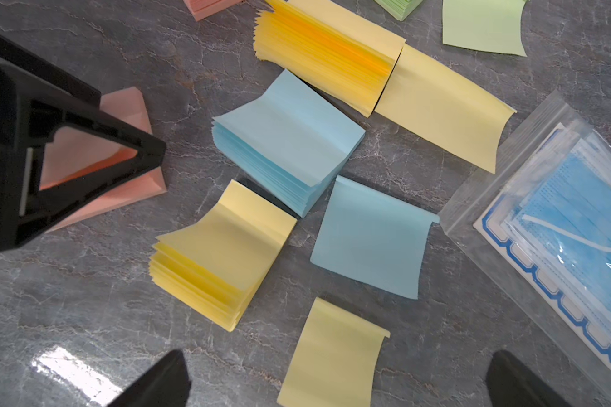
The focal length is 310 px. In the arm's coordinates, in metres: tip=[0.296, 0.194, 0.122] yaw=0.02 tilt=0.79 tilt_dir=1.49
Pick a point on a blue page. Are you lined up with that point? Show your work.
Blue page: at (372, 234)
Where the gripper would land if it went straight down: (320, 335)
Gap right in the picture ≈ 0.036 m
Gap up in the picture ≈ 0.064 m
Picture right, in the arm's axes = (cos(yaw), sin(yaw)) = (cos(0.02), sin(0.02)) = (1.000, 0.020)
Picture up, in the arm's axes = (-sin(yaw), cos(yaw)) = (-0.020, 1.000)
Move = gap right × picture right + gap up × picture up = 0.036 × (1.000, 0.020) + 0.064 × (-0.020, 1.000) = (0.035, 0.065) m
New position = tip + move = (0.296, 0.194) + (0.035, 0.065) = (0.331, 0.259) m
Length of the move = √(0.035² + 0.065²) = 0.074 m
Lined up (within 0.02 m)? 0.074 ≥ 0.02, so no
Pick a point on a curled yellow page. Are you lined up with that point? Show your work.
Curled yellow page: at (330, 375)
Where the gripper would land if it went straight down: (320, 335)
Gap right in the picture ≈ 0.007 m
Gap up in the picture ≈ -0.021 m
Picture right, in the arm's axes = (cos(yaw), sin(yaw)) = (cos(0.02), sin(0.02)) = (1.000, 0.020)
Picture up, in the arm's axes = (-sin(yaw), cos(yaw)) = (-0.020, 1.000)
Move = gap right × picture right + gap up × picture up = 0.007 × (1.000, 0.020) + (-0.021) × (-0.020, 1.000) = (0.007, -0.021) m
New position = tip + move = (0.296, 0.194) + (0.007, -0.021) = (0.303, 0.173) m
Length of the move = √(0.007² + (-0.021)²) = 0.022 m
Lined up (within 0.02 m)? 0.022 ≥ 0.02, so no
